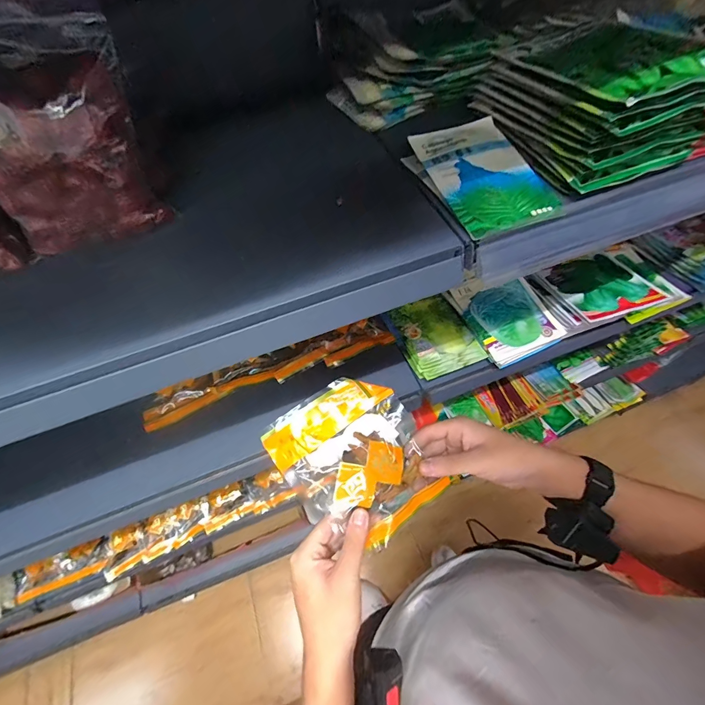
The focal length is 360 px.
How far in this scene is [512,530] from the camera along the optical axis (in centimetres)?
117.1

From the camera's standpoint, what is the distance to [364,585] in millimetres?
1194

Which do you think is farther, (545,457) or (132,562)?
(132,562)

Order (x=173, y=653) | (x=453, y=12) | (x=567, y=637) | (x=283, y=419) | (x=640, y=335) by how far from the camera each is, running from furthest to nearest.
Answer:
(x=173, y=653)
(x=640, y=335)
(x=453, y=12)
(x=283, y=419)
(x=567, y=637)

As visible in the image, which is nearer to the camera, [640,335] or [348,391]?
[348,391]

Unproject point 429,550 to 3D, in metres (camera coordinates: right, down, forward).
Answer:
(0.276, 0.711, 1.275)

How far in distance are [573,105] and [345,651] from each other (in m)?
0.483

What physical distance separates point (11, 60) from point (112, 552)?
90.8 centimetres

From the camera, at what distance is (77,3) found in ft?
0.758

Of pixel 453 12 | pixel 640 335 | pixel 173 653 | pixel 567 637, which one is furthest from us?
pixel 173 653

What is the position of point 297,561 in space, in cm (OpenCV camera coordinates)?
(-4.8, 18.5, 31.3)

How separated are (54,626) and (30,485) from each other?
2.558 ft

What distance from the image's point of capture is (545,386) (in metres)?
0.957

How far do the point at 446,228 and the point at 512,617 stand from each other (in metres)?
0.339

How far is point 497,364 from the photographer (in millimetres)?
588

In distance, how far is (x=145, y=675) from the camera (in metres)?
1.110

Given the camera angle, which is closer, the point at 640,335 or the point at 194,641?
the point at 640,335

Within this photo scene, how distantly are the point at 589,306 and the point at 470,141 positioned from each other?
345 mm

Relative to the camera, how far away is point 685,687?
18.4 centimetres

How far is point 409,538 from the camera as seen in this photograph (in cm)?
129.0

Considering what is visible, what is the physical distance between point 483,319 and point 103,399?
640mm

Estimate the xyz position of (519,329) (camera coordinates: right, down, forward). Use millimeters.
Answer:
(280, -39, 595)

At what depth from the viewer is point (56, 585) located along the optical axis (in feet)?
2.555
